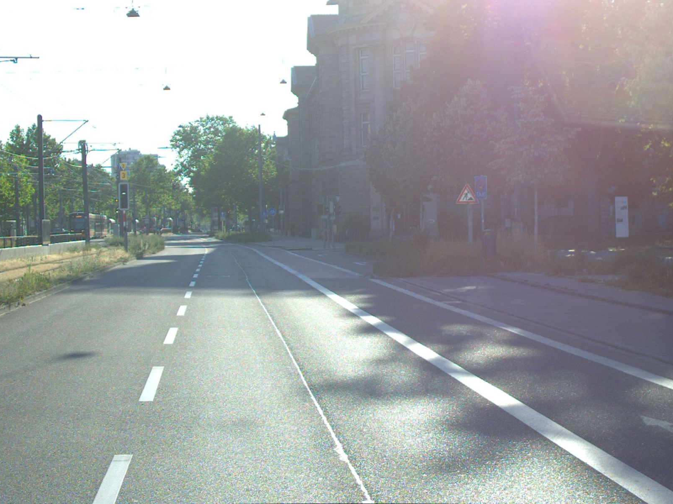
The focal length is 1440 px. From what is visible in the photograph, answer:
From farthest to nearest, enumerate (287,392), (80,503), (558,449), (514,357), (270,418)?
1. (514,357)
2. (287,392)
3. (270,418)
4. (558,449)
5. (80,503)

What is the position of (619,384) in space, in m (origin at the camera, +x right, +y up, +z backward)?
(2.72, -1.27, -13.84)

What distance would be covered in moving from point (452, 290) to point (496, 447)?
22.3 metres

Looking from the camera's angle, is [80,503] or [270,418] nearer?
[80,503]

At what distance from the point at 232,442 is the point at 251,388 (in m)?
3.36

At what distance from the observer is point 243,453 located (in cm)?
960

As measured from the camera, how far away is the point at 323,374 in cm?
1464

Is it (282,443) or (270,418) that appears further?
(270,418)

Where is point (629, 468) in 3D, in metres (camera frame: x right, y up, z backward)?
(1.88, -1.38, -9.25)

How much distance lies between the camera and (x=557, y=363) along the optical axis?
1586 centimetres

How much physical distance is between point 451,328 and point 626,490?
477 inches

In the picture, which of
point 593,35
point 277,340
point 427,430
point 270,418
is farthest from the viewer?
point 593,35

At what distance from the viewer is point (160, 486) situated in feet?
27.6

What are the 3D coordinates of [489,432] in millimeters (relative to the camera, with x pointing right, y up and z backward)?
(1146, -1340, -10773)

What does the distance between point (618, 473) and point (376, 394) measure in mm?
4367

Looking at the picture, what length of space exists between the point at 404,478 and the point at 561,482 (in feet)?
3.13

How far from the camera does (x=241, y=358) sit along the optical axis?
1618 cm

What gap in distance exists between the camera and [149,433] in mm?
10526

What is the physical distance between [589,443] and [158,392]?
4.47 meters

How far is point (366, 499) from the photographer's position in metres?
8.14

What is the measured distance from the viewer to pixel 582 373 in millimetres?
14769

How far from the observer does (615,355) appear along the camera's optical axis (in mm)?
16892
